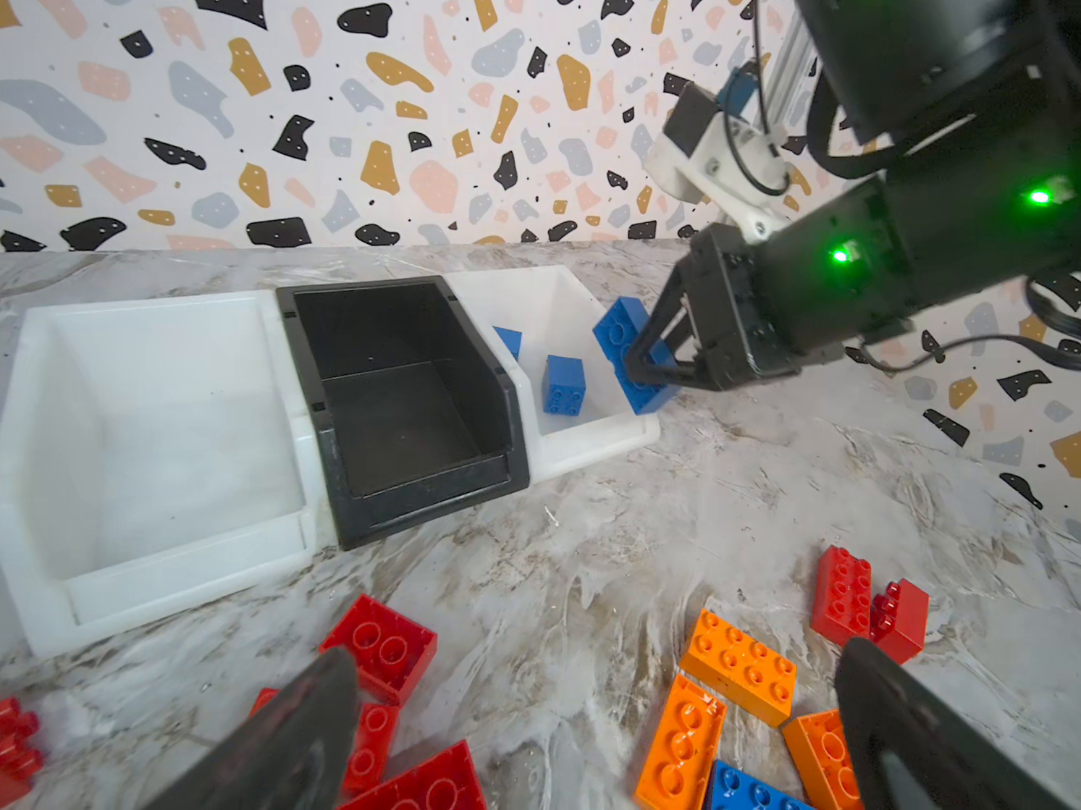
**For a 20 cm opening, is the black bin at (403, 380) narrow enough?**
Yes.

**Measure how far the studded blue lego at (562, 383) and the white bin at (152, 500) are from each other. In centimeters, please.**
27.9 cm.

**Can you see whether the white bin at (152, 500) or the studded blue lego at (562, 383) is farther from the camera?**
The studded blue lego.

